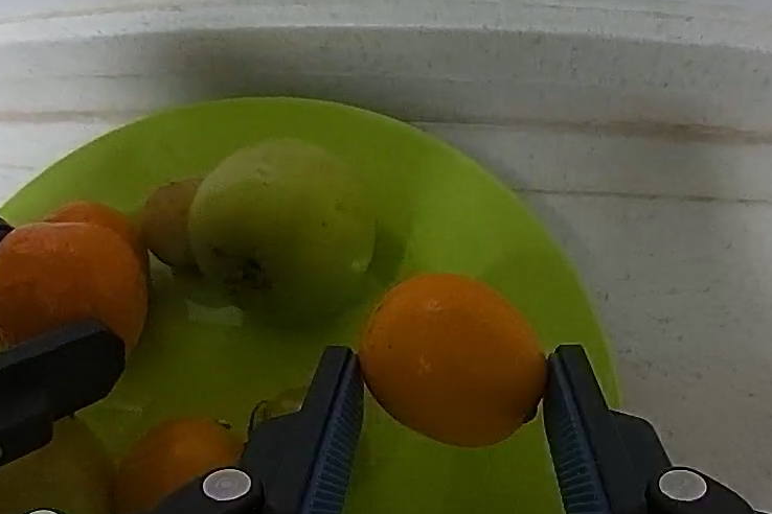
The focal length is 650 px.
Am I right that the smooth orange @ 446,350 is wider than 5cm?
No
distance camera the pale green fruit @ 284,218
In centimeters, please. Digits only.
15.5
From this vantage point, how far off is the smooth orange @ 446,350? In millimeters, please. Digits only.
110
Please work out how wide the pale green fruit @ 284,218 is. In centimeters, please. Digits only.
4.9
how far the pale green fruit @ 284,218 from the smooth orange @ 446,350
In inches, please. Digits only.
2.5
